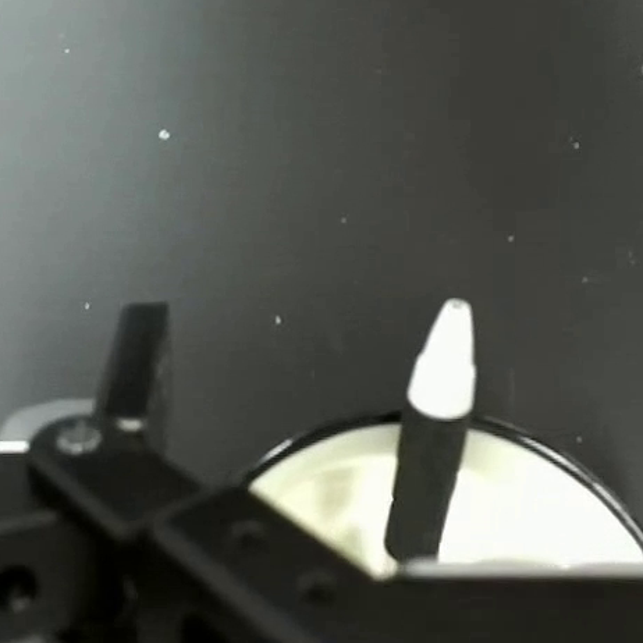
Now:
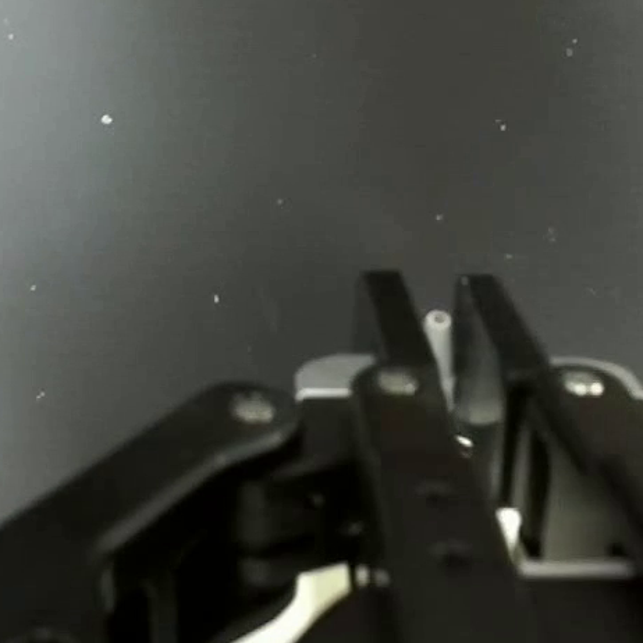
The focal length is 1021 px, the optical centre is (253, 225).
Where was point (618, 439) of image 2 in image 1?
on the gripper
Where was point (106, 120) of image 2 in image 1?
[163, 135]
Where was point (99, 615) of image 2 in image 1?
on the gripper
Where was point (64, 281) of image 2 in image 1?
[119, 300]
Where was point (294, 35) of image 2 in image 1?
[356, 51]
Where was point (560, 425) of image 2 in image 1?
on the gripper
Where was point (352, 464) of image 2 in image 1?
on the gripper
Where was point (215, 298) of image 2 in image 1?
[275, 320]
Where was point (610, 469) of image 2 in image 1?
on the gripper
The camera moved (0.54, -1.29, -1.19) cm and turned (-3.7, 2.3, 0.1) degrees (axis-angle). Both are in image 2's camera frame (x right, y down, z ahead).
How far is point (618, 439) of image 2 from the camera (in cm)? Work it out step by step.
Same point in image 1: it moves with the camera, so can't triangulate
Depth ≈ 11.5 cm
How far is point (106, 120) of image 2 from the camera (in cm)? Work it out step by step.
Same point in image 1: (163, 135)
Lens distortion: small
Corrected for the turn = (163, 135) rotated by (3.7, -2.3, -0.1) degrees = (120, 68)
Shift in y = 68 - 120 = -52 px
Pixels from centre = 68 - 225 = -157 px
Depth = (focal length * move down - pixels from centre * move ahead) / shift = (1021 * (-1.29) - (-157) * (-1.19)) / (-52) = (-1317.09 - 186.83) / (-52) = -1503.92 / (-52) = 28.9 cm
